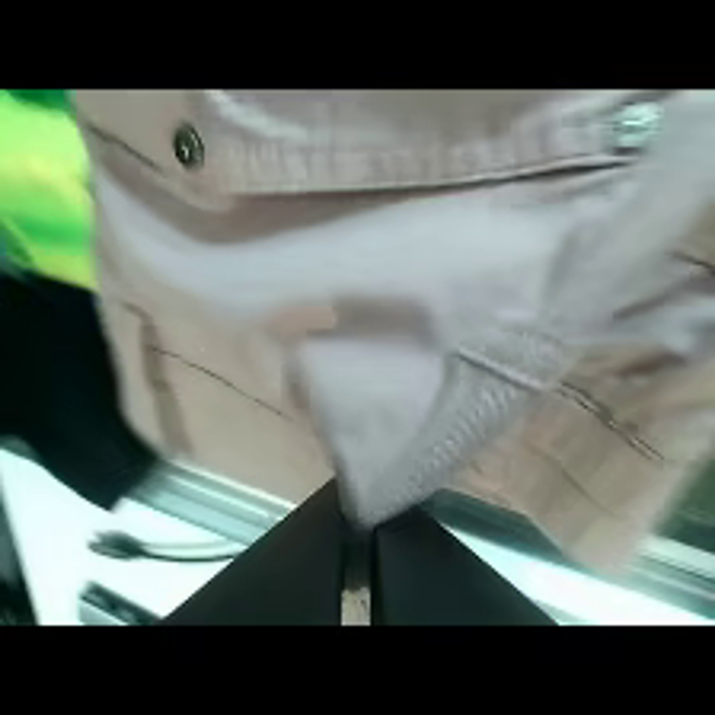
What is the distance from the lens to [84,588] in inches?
20.53

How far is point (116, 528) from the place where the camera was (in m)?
0.479

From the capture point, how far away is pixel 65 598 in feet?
1.761

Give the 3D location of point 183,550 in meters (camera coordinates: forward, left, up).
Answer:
(0.455, 0.089, -0.107)

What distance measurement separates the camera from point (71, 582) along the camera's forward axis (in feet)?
1.726

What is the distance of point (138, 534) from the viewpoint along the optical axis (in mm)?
471

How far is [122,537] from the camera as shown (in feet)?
1.574

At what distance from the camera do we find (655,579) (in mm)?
337

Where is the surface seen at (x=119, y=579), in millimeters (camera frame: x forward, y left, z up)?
(498, 139, -136)

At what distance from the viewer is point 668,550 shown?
329 mm

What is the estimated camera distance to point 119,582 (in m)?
0.499

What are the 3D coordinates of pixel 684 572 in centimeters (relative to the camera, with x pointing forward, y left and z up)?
(33.0, -15.1, -8.7)
